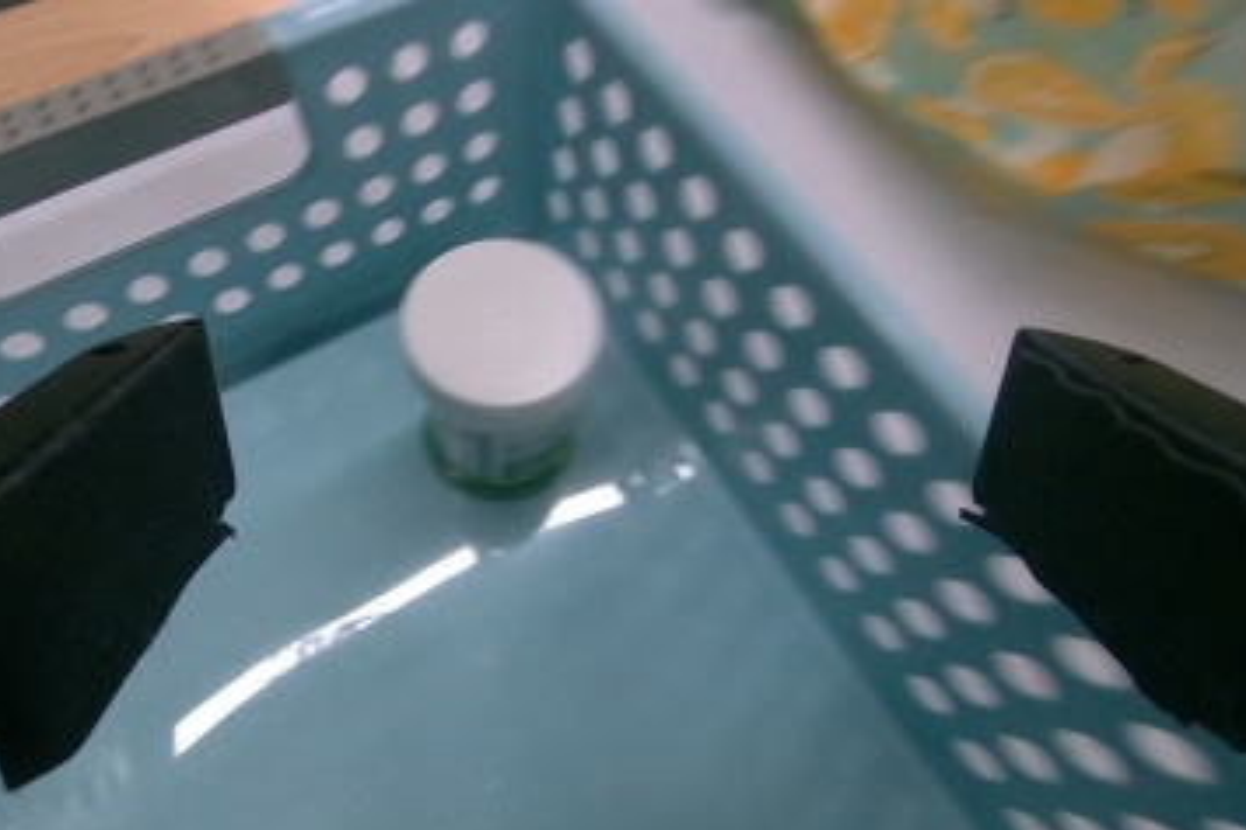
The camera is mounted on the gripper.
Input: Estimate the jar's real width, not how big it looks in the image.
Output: 36 mm
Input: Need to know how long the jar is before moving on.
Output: 59 mm
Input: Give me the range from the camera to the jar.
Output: 150 mm
